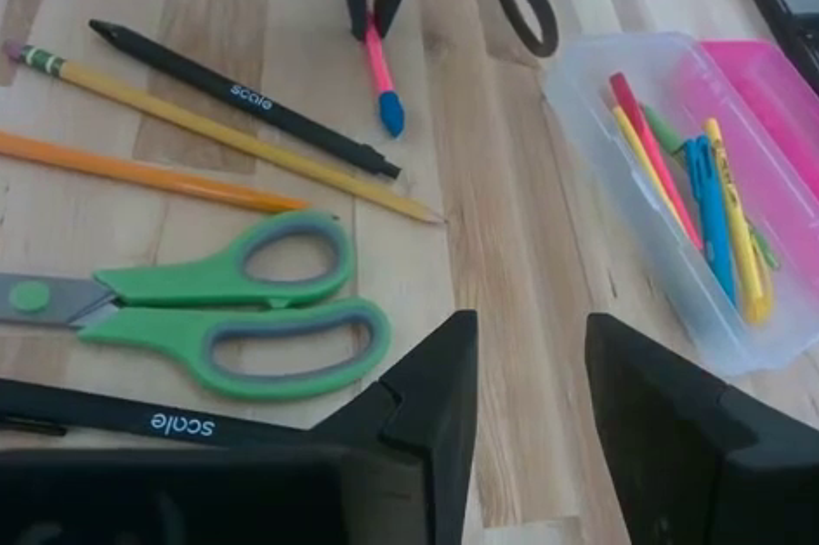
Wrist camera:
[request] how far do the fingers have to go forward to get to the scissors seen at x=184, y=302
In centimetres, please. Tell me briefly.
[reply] About 8.1 cm, forward only.
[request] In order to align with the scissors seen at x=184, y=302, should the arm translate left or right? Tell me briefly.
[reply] Left.
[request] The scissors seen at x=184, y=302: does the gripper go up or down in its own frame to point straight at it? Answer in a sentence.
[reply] It's down in the gripper's frame.
